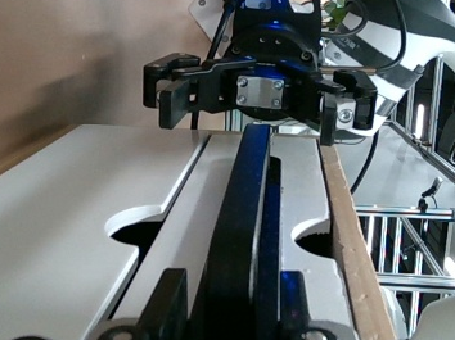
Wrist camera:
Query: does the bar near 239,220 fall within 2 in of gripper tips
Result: Yes
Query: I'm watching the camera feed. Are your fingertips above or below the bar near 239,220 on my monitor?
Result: Below
